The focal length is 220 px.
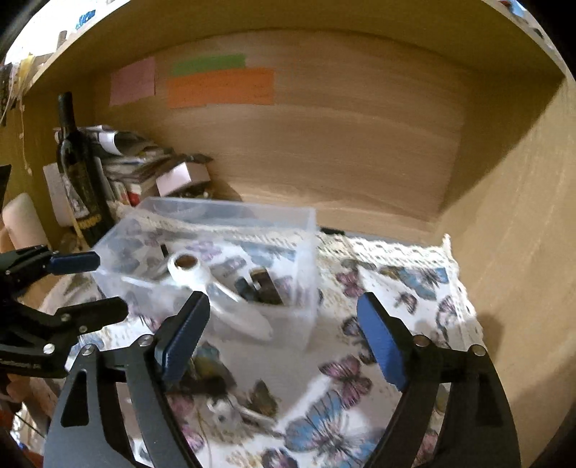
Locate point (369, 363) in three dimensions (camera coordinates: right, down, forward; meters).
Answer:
(0.089, 0.128, 0.190)

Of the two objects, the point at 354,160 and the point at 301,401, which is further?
the point at 354,160

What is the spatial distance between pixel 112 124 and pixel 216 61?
0.31 metres

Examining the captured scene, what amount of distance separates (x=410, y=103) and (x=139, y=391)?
0.40 m

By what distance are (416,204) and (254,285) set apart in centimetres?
30.6

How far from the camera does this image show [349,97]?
0.892 feet

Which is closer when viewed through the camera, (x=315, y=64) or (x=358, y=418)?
(x=358, y=418)

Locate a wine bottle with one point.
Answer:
[81, 172]

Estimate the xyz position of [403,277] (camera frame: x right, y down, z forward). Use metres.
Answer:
(0.176, 0.055, 0.287)

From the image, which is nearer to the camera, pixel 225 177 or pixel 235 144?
pixel 235 144

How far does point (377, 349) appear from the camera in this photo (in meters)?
0.08

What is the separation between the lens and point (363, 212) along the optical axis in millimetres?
377

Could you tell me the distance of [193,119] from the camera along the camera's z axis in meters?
0.34

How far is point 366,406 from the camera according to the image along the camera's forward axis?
15.3 cm

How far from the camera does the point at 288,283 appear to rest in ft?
0.92

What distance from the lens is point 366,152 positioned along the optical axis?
0.32 metres

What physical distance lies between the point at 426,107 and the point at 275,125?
0.810 feet

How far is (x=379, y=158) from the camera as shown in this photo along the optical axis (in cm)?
31.6
